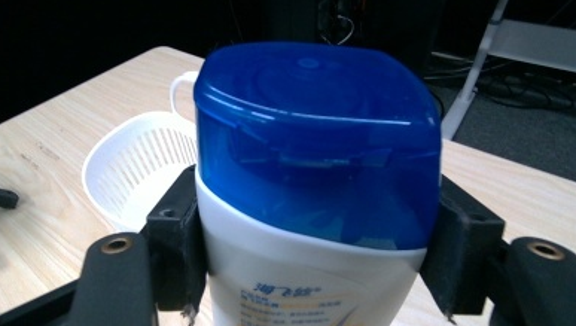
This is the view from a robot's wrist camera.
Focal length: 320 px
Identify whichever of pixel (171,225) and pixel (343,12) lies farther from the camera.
pixel (343,12)
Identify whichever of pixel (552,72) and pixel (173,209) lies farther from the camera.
pixel (552,72)
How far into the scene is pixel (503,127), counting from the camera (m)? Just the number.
1.46
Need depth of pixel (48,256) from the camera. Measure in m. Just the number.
0.33
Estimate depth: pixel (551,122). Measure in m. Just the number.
1.47
